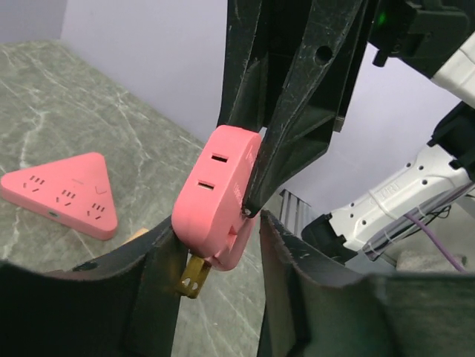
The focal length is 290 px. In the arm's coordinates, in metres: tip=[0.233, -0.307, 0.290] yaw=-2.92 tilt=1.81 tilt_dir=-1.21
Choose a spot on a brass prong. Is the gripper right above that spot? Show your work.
Brass prong: pixel (195, 274)
Where the gripper would land: (225, 214)
Gap right in the image ≈ -0.008 m
Gap up in the image ≈ -0.037 m
Image right, in the arm's axes = (cos(yaw), sin(yaw)) = (cos(-2.92), sin(-2.92)) = (-0.976, -0.220)
Image up, in the arm's axes = (-sin(yaw), cos(yaw)) = (0.220, -0.976)
Move = gap right × image right + gap up × image up = -0.008 × (-0.976, -0.220) + (-0.037) × (0.220, -0.976) = (0.000, 0.038) m
Goal = tip + move = (0.233, -0.307) + (0.000, 0.038) = (0.233, -0.269) m
Distance to move = √(0.000² + 0.038²) = 0.038 m
Lined up (within 0.02 m)? 0.038 ≥ 0.02, so no
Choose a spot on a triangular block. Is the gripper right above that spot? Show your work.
Triangular block: pixel (67, 190)
Where the gripper would land: (225, 214)
Gap right in the image ≈ -0.130 m
Gap up in the image ≈ 0.200 m
Image right, in the arm's axes = (cos(yaw), sin(yaw)) = (cos(-2.92), sin(-2.92)) = (-0.976, -0.220)
Image up, in the arm's axes = (-sin(yaw), cos(yaw)) = (0.220, -0.976)
Move = gap right × image right + gap up × image up = -0.130 × (-0.976, -0.220) + 0.200 × (0.220, -0.976) = (0.171, -0.167) m
Goal = tip + move = (0.233, -0.307) + (0.171, -0.167) = (0.404, -0.474) m
Distance to move = √(0.171² + (-0.167)²) = 0.239 m
Lined up (within 0.02 m)? 0.239 ≥ 0.02, so no
